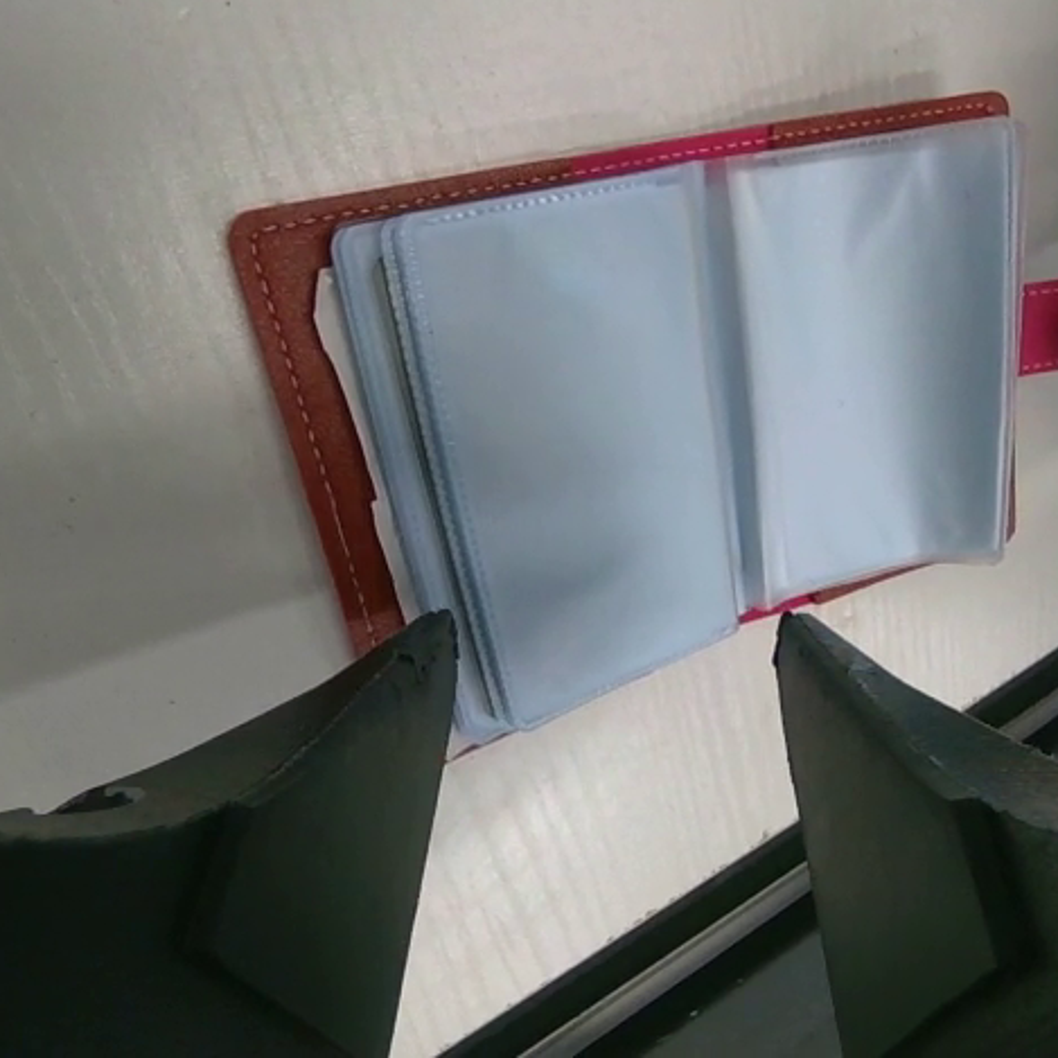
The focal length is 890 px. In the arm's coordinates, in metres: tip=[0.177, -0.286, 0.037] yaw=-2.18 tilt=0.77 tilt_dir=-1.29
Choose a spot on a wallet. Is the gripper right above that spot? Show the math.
Wallet: at (646, 398)
Where the gripper would land: (552, 590)
Offset right in the image ≈ 0.019 m
Offset up in the image ≈ 0.035 m
Image right, in the arm's axes = (cos(yaw), sin(yaw)) = (cos(-2.18), sin(-2.18)) = (-0.572, -0.820)
Image up, in the arm's axes = (-sin(yaw), cos(yaw)) = (0.820, -0.572)
Move = offset right × image right + offset up × image up = 0.019 × (-0.572, -0.820) + 0.035 × (0.820, -0.572) = (0.018, -0.036) m
Goal = tip + move = (0.177, -0.286) + (0.018, -0.036) = (0.195, -0.322) m
Distance to move = √(0.018² + (-0.036)²) = 0.040 m
Lined up (within 0.02 m)? 0.040 ≥ 0.02, so no
